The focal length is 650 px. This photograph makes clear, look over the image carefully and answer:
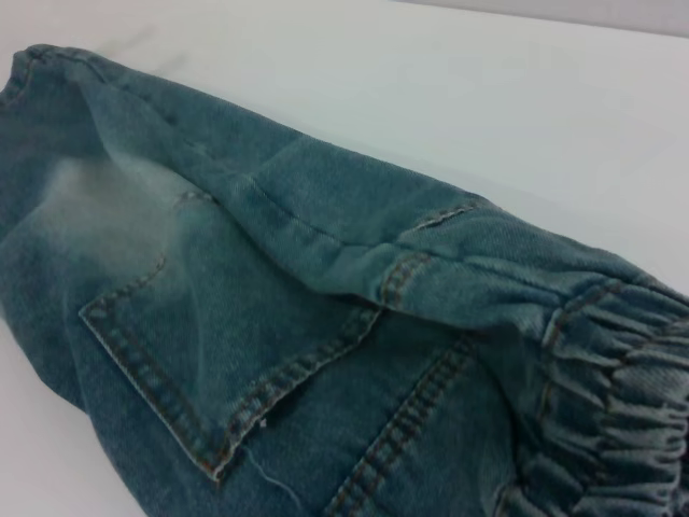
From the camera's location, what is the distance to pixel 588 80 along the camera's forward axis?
333 millimetres

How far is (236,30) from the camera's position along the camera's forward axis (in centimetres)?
46.3

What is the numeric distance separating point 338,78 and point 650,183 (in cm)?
19.3

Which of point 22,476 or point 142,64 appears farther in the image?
point 142,64

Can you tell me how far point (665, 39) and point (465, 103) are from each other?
104 mm

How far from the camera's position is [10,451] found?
0.967 ft

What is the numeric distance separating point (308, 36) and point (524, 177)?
199 millimetres

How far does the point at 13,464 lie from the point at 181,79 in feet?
0.874

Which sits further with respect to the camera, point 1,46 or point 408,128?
point 1,46

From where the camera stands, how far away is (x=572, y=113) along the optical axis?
1.057 ft

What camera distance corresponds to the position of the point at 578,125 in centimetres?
31.6

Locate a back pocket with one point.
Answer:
(227,357)

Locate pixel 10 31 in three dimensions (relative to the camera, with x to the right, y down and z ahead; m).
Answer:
(-0.297, -0.198, 0.571)

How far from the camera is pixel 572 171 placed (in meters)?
0.300

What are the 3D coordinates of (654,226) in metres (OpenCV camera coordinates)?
(0.124, -0.014, 0.270)

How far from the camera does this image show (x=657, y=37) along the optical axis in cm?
33.6

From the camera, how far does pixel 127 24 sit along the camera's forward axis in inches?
20.32

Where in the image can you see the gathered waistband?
[614,377]

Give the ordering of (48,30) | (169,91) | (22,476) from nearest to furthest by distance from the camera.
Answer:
(22,476) < (169,91) < (48,30)
